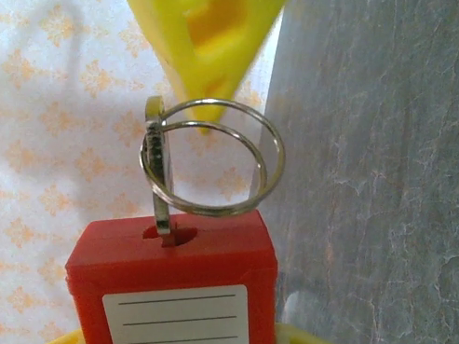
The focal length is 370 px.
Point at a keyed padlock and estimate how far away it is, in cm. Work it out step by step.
Location: (172, 292)
Edges: (68, 260), (276, 270)
Apparent size = sqrt((276 - 68)^2 + (270 - 260)^2) = 208 px
Real size ≈ 3.7 cm
Depth = focal length * real size / apparent size = 370 * 3.7 / 208 = 6.6 cm
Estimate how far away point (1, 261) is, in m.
0.693
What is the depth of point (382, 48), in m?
0.262
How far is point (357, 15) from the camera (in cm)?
30.7
